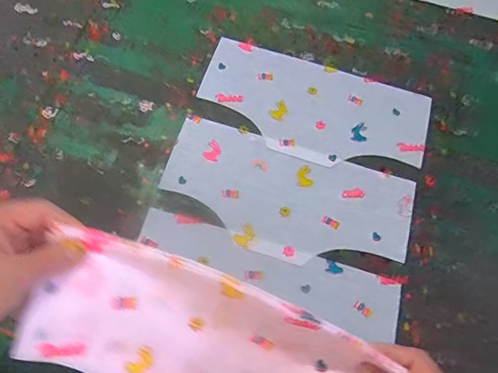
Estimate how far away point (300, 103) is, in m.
0.568
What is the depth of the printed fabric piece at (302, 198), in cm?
52.3
